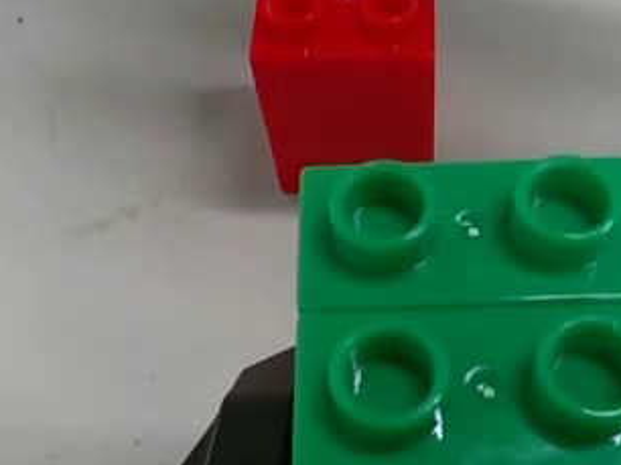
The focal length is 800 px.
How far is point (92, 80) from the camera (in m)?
0.17
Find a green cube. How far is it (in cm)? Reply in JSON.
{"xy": [492, 413], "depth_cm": 6.9}
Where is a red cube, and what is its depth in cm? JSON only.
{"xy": [341, 41], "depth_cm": 13.0}
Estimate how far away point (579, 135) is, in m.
0.16
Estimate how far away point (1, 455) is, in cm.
13.1
